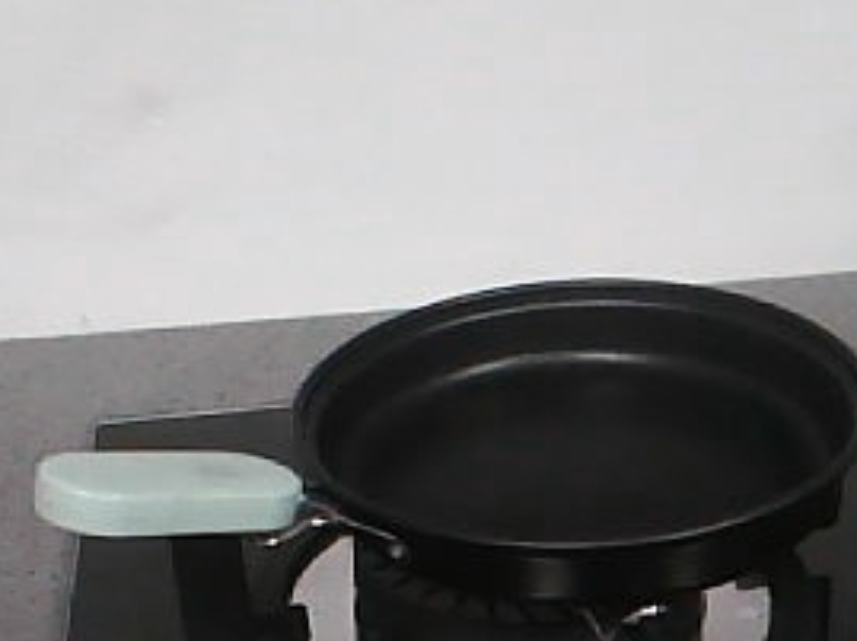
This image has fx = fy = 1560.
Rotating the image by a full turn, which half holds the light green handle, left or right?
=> left
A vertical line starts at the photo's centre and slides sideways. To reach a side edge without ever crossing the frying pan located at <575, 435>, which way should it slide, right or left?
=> left
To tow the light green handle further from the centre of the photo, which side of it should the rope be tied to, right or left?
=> left
